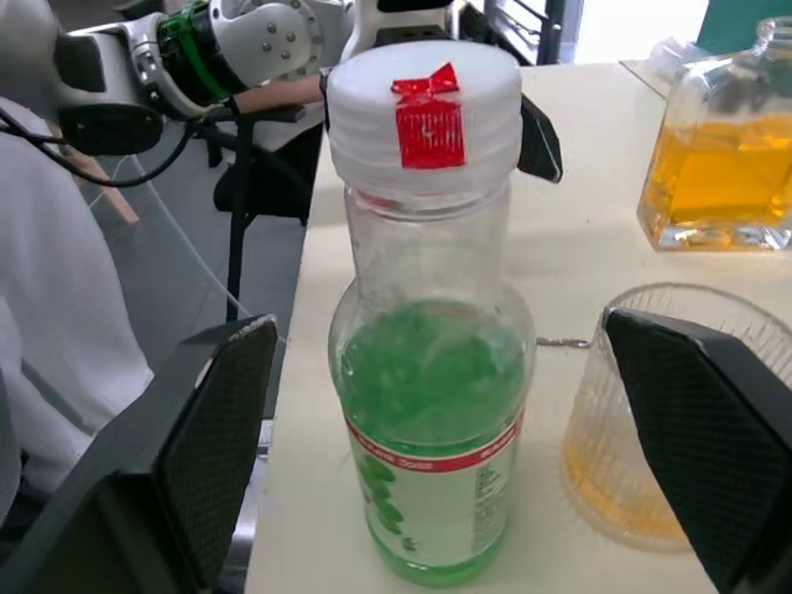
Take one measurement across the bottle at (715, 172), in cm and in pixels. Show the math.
Real size ~ 12.6 cm
Edge pixels: (715, 58), (715, 249)
Apparent size = 249 - 58 = 191 px
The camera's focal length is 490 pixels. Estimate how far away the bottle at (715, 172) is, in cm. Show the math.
Depth = focal length * real size / apparent size = 490 * 12.6 / 191 = 32.3 cm
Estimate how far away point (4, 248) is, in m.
0.701
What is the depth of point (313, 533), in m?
0.212
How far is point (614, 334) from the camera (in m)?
0.101
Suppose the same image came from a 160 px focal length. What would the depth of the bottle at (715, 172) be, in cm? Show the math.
Depth = focal length * real size / apparent size = 160 * 12.6 / 191 = 10.6 cm
